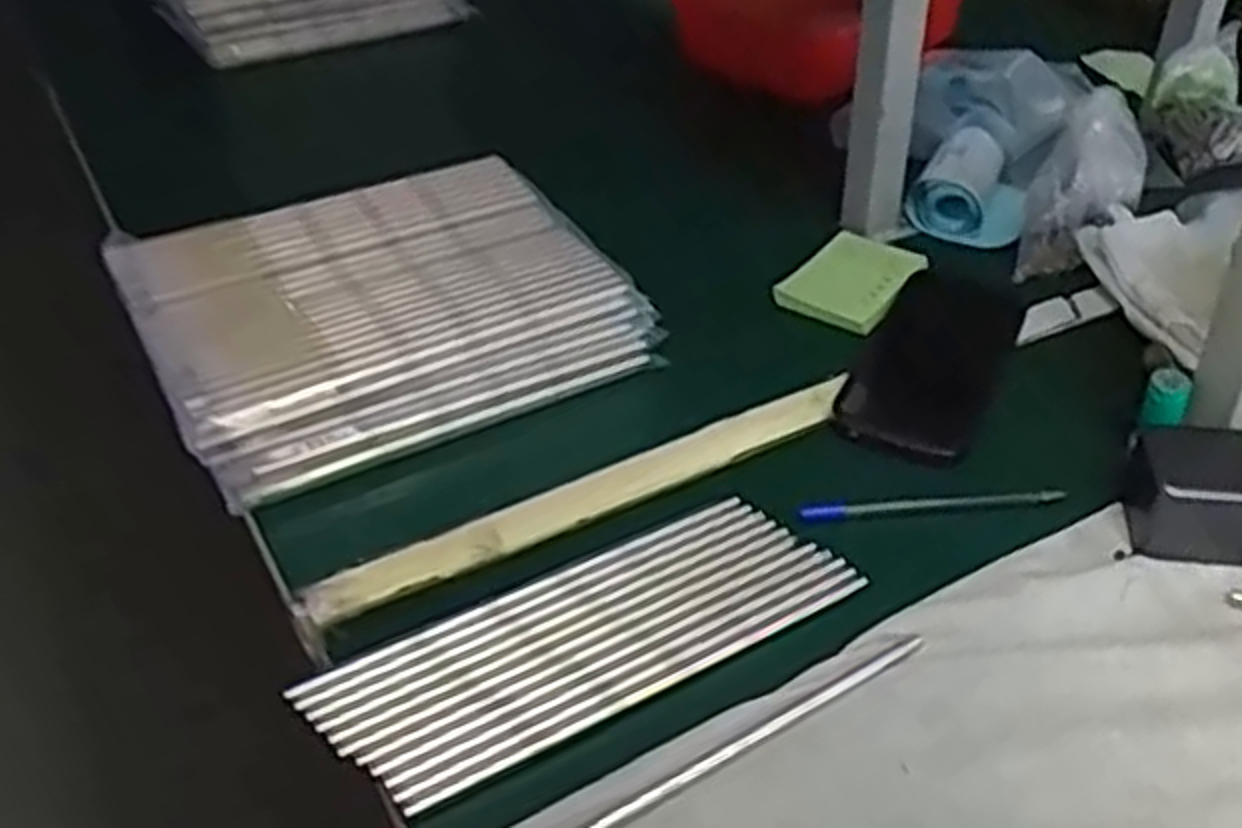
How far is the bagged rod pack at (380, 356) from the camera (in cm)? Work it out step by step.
Edges: (183, 441), (632, 281)
Physical span across the line of sight ~ 27.5 cm
Span in the image = sqrt((632 - 183)**2 + (441 - 281)**2) = 477 px
Focal length ~ 1180 px
Depth = focal length * physical span / span in the image = 1180 * 27.5 / 477 = 68.0 cm
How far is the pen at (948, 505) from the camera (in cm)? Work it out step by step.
Edges: (798, 513), (1066, 497)
Physical span across the line of sight ~ 14.0 cm
Span in the image = sqrt((1066 - 798)**2 + (513 - 497)**2) = 268 px
Depth = focal length * physical span / span in the image = 1180 * 14.0 / 268 = 61.6 cm
